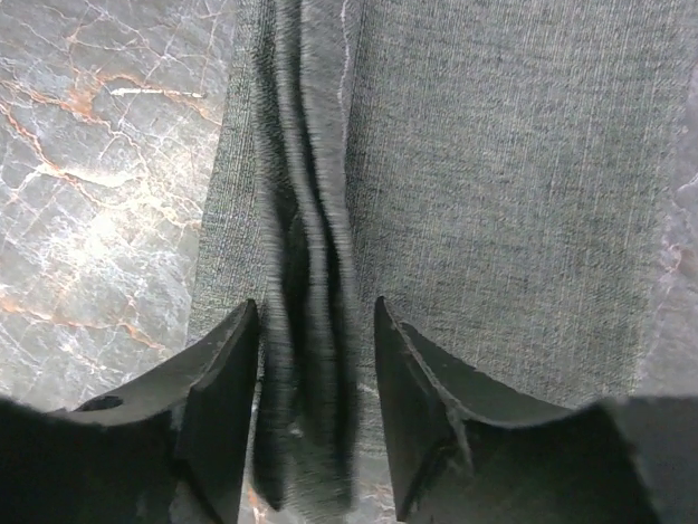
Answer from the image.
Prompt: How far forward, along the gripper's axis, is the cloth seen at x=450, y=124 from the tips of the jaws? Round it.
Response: 7 centimetres

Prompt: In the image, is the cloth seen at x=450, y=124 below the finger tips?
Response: no

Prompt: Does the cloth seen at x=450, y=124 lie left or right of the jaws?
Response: right

